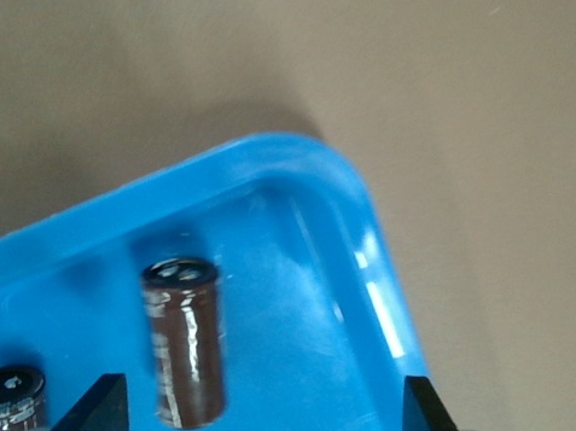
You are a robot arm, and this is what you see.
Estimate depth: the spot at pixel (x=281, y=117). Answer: roughly 183 mm
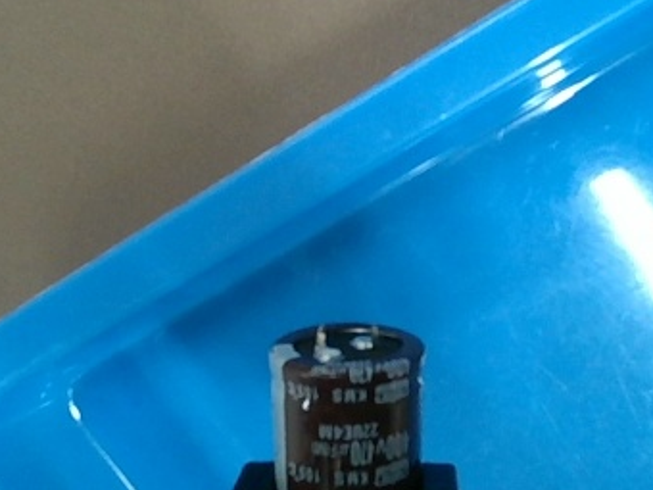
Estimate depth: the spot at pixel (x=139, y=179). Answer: roughly 195 mm
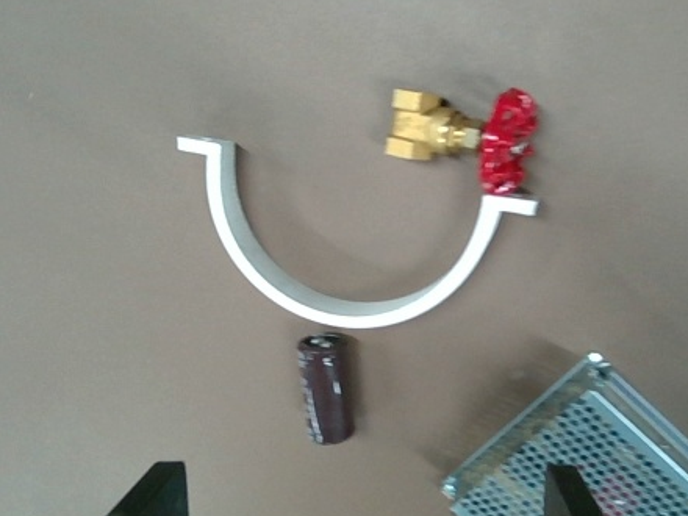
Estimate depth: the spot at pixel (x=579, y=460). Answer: roughly 307 mm
